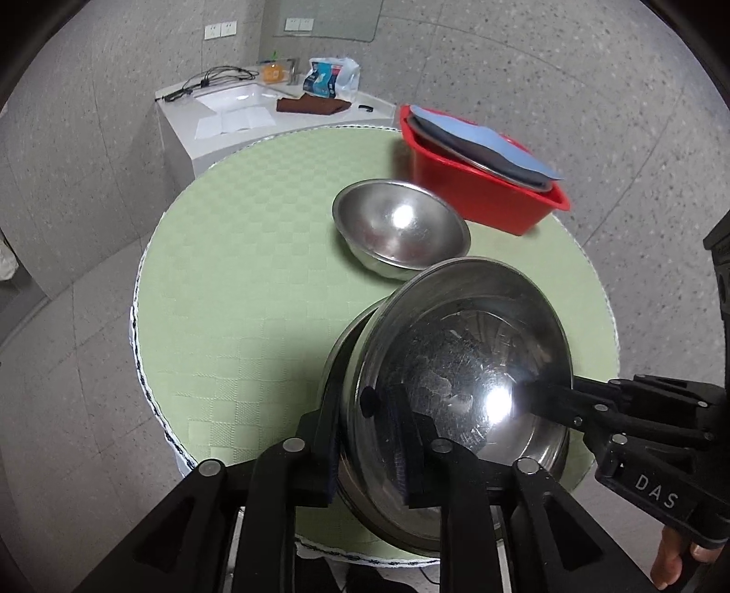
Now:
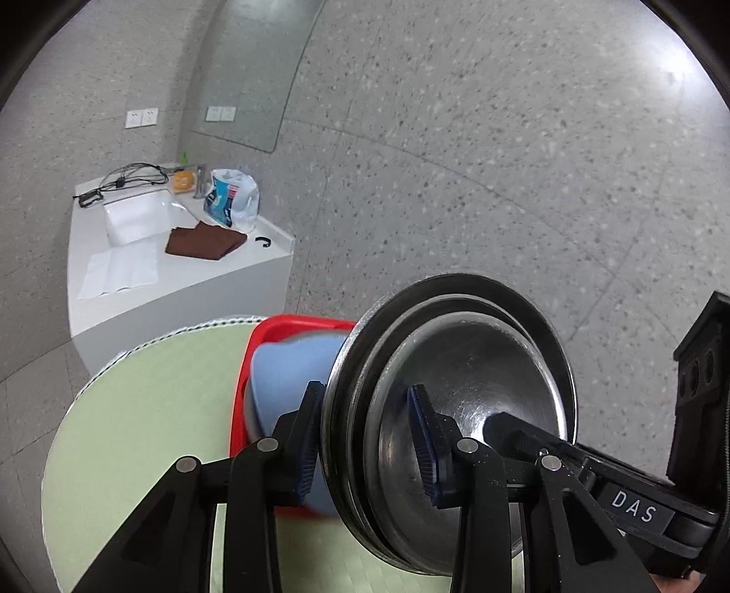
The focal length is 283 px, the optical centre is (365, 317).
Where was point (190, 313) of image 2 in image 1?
hidden
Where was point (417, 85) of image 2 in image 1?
out of view
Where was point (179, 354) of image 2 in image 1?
[320, 142]
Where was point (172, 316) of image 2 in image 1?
hidden
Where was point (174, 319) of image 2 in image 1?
hidden
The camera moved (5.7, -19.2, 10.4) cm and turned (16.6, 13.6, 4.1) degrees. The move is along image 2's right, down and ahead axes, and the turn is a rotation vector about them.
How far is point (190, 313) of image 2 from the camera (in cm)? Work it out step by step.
Match in image 1: hidden, so can't triangulate
Estimated depth ~ 50.8 cm
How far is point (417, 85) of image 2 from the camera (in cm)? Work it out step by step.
Match in image 1: out of view, so can't triangulate
Estimated depth ~ 34.8 cm
